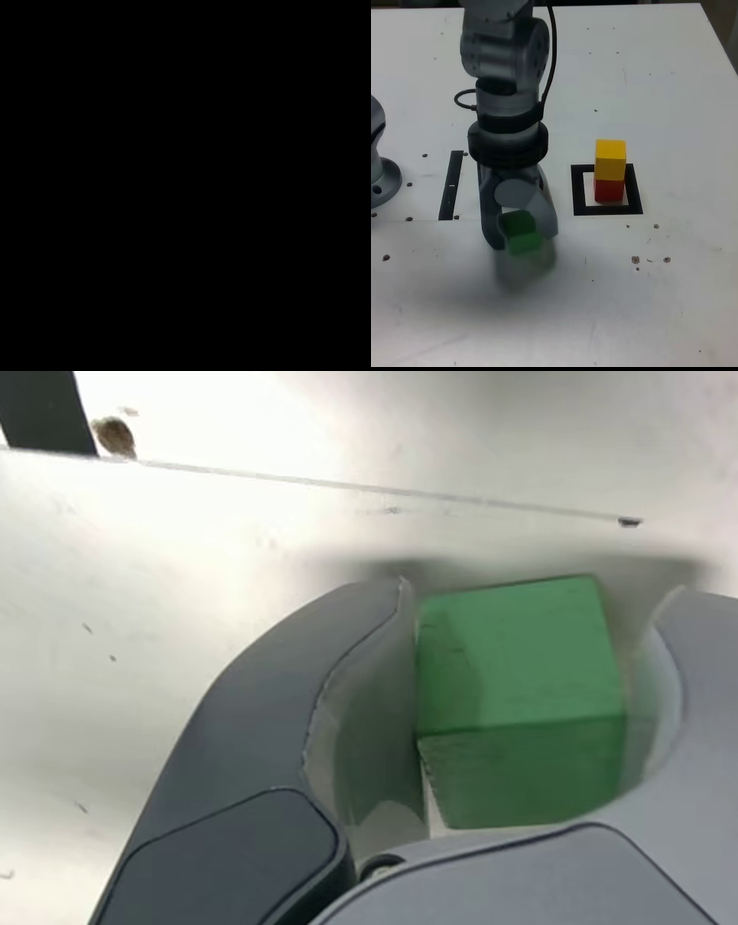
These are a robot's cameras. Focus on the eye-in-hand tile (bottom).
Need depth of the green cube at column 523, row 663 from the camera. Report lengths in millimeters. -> I'd estimate 124 millimeters.
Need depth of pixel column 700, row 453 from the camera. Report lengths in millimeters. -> I'd estimate 120 millimeters.
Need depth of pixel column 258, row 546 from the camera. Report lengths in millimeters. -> I'd estimate 149 millimeters.
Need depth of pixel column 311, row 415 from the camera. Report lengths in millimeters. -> I'd estimate 127 millimeters.
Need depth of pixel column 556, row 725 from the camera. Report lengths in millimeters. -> I'd estimate 115 millimeters.
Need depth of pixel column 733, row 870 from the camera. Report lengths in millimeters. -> I'd estimate 55 millimeters.
